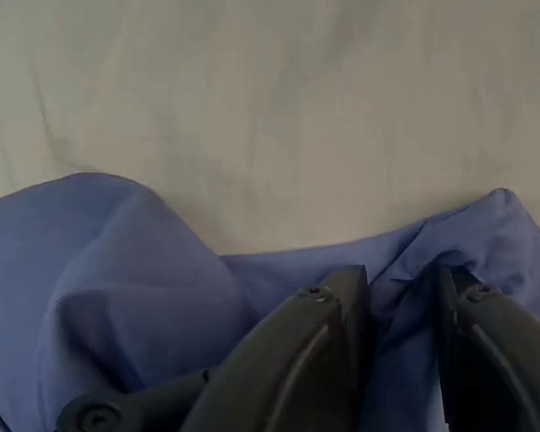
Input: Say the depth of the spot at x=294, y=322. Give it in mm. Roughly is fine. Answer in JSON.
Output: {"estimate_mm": 86}
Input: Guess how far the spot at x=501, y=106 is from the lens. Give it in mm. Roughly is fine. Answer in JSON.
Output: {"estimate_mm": 91}
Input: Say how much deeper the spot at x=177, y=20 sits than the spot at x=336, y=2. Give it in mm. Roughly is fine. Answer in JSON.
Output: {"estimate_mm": 27}
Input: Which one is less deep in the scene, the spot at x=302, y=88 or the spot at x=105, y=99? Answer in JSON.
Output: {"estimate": "spot at x=302, y=88"}
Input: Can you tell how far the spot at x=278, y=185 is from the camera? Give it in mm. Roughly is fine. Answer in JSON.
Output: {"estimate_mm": 118}
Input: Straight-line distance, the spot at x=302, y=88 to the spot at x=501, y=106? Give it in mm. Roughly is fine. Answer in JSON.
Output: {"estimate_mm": 64}
